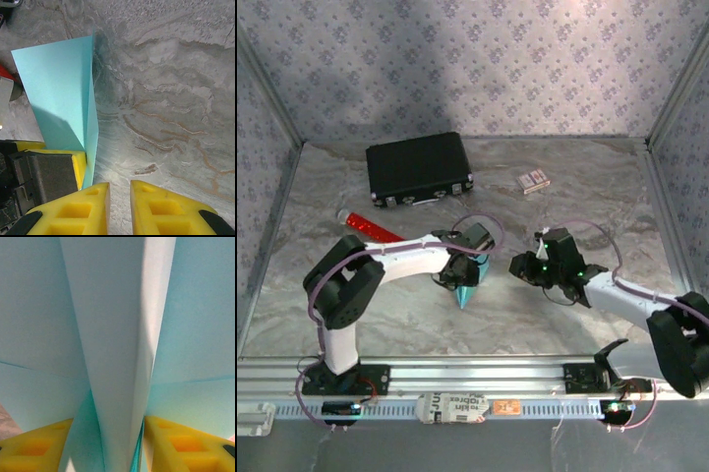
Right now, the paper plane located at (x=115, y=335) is 47 millimeters from the gripper tips.
